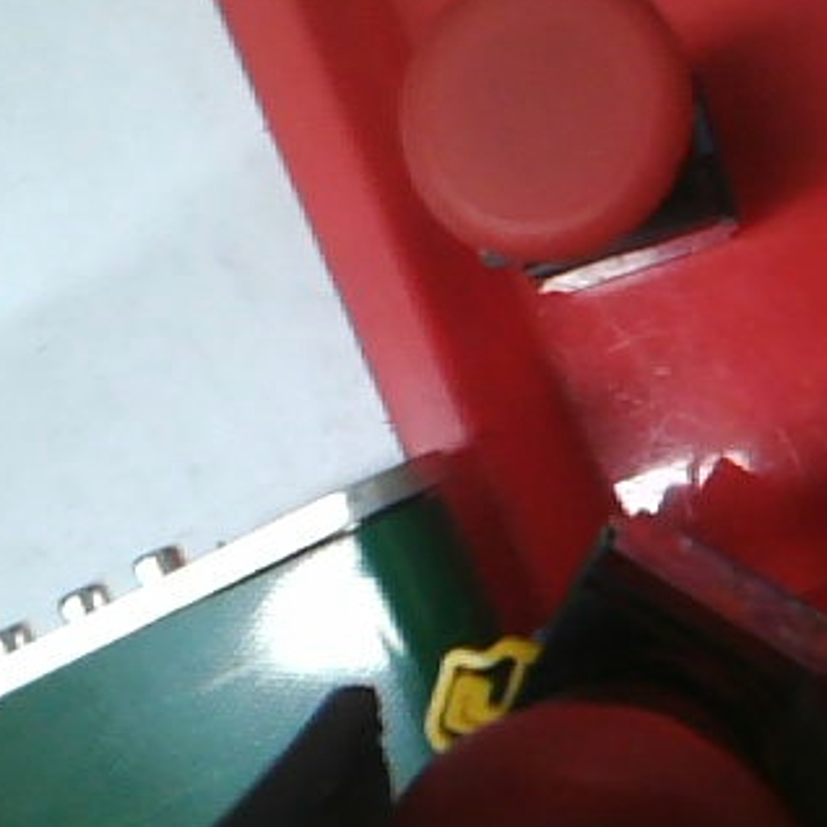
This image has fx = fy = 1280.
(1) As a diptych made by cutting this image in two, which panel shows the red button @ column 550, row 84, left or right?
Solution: Right.
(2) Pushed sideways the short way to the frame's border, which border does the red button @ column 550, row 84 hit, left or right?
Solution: Right.
